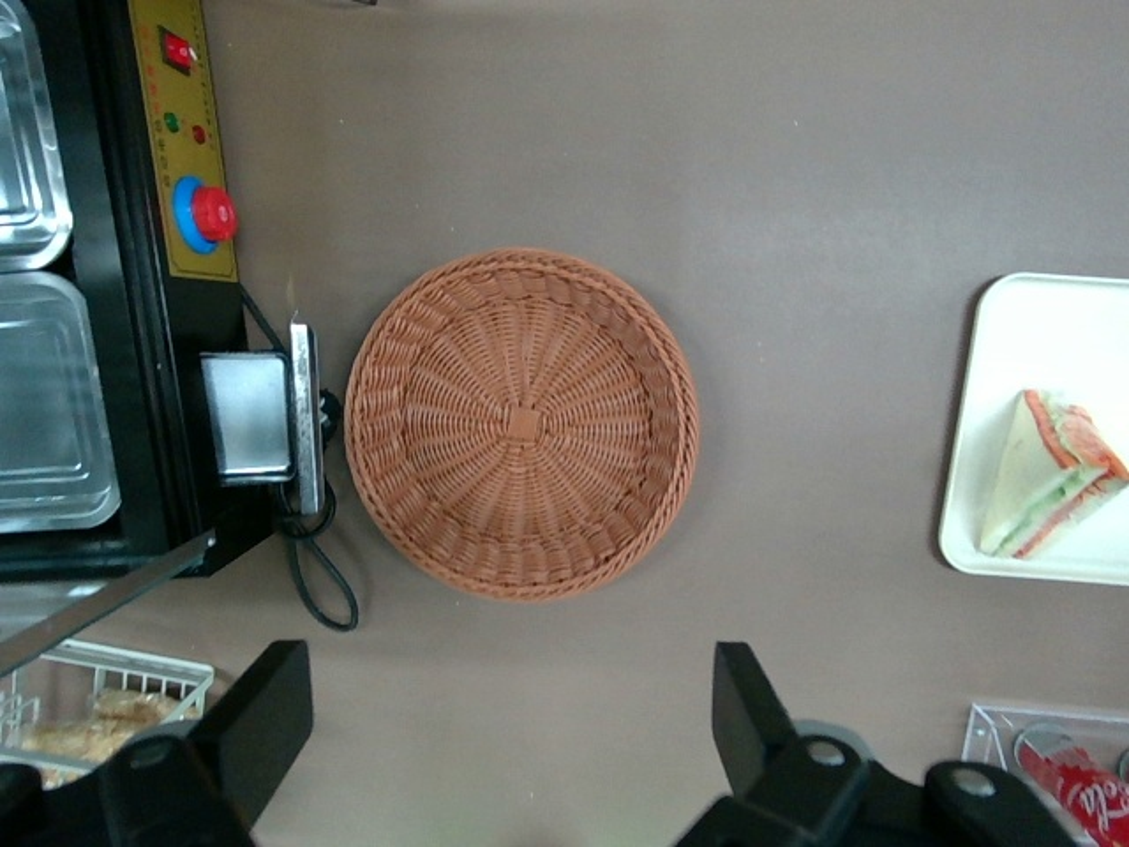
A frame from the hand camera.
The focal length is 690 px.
1. Robot gripper fingers open to 0.2m: is the basket located at [523, 406] too wide to fit between them? Yes or no?
yes
2. Toward which side of the frame must the basket located at [523, 406] be moved to get to the sandwich? Say left or right.
right
3. In the photo, does the tray located at [1052, 334] lie right or left of the basket located at [523, 406]?
right
4. Is the tray located at [1052, 334] down or up from the sandwich, going by the image?
up
